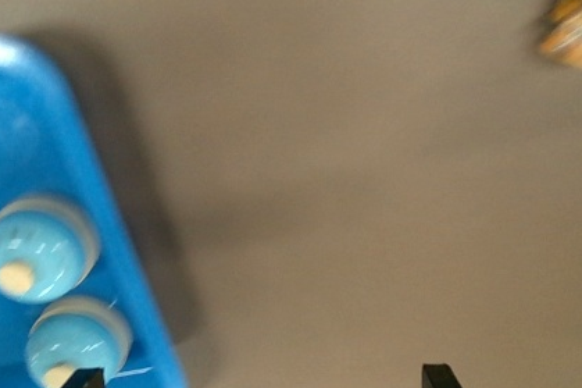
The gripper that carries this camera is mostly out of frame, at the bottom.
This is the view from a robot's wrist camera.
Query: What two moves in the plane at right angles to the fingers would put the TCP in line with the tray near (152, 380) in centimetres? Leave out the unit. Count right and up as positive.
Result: (-8.7, -9.8)
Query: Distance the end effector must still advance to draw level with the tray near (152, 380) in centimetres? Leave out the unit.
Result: 18.9
